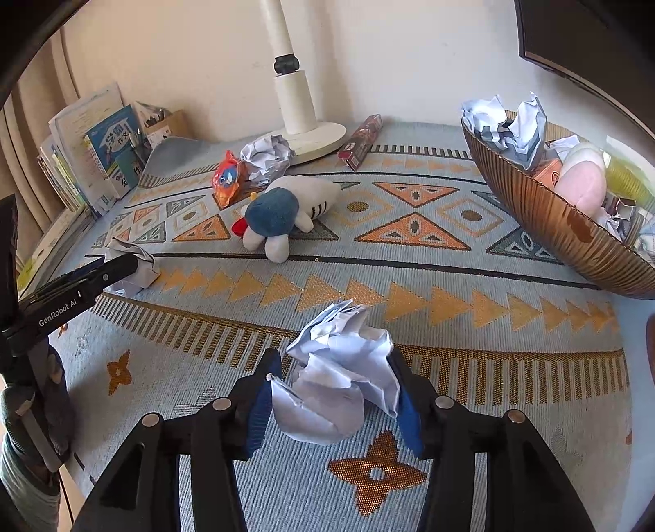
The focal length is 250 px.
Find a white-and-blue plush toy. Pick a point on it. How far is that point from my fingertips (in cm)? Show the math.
Where the fingertips would meet: at (332, 360), depth ≈ 12.9 cm
White-and-blue plush toy: at (294, 200), depth ≈ 16.8 cm
Ahead = object depth - fingertip depth = 16.8 - 12.9 = 3.9 cm
Right of the fingertips ≈ -2.6 cm
Down from the fingertips ≈ -10.0 cm
Distance = √(ahead² + right² + down²) = √(3.9² + (-2.6)² + (-10.0)²) = 11.0 cm
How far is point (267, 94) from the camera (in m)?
0.337
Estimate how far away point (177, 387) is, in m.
0.131
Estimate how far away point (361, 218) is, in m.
0.198
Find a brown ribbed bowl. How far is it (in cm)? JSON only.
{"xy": [515, 189], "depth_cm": 11.1}
